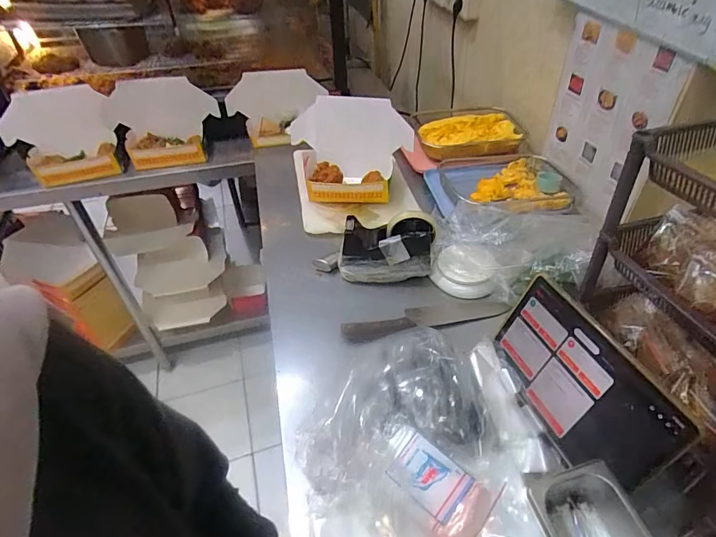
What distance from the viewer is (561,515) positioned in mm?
476

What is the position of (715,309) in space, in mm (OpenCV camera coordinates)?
(411, 47, 454)

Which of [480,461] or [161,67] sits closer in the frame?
[480,461]

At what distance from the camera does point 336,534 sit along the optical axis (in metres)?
0.475

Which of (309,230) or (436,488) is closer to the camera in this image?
(436,488)

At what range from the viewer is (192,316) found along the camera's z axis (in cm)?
176.1

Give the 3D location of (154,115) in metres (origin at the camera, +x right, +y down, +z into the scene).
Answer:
(-0.563, -0.427, 1.256)

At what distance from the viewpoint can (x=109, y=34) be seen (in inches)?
46.77

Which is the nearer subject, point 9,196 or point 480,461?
point 480,461

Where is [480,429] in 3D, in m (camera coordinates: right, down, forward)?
(0.156, 0.204, 0.530)

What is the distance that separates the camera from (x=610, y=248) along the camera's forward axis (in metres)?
0.550

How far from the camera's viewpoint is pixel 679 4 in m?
0.594

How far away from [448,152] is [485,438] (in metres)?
0.758

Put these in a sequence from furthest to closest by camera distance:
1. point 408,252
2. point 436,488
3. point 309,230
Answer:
point 309,230 > point 408,252 > point 436,488

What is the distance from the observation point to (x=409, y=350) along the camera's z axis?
2.027 ft

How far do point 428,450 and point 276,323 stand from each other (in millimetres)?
367

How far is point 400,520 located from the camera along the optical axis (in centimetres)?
46.7

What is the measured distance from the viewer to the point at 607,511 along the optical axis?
0.455m

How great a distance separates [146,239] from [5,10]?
690 mm

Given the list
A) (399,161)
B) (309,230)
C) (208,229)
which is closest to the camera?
(309,230)

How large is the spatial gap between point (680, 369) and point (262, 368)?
4.896 ft

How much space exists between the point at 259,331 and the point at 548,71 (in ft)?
4.762

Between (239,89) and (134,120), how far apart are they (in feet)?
0.959
